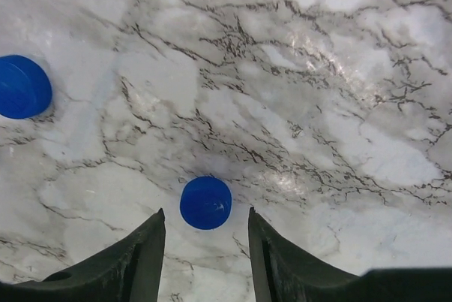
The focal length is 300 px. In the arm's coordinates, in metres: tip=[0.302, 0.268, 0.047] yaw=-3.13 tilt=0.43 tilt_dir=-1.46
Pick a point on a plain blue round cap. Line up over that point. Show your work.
Plain blue round cap: pixel (14, 84)
Where the gripper would land: (208, 204)
Offset right in the picture: about -0.091 m
Offset up in the picture: about 0.064 m
Picture right, in the arm's axes = (cos(yaw), sin(yaw)) = (cos(-3.13), sin(-3.13)) = (-1.000, -0.012)
Picture up, in the arm's axes = (-sin(yaw), cos(yaw)) = (0.012, -1.000)
Move = offset right * picture right + offset up * picture up = -0.091 * (-1.000, -0.012) + 0.064 * (0.012, -1.000) = (0.092, -0.063) m
New position = tip + move = (0.302, 0.268) + (0.092, -0.063) = (0.394, 0.205) m
Length of the move = sqrt(0.092^2 + (-0.063)^2) = 0.112 m
Lined up to begin with (within 0.02 m)? 0.112 >= 0.02, so no
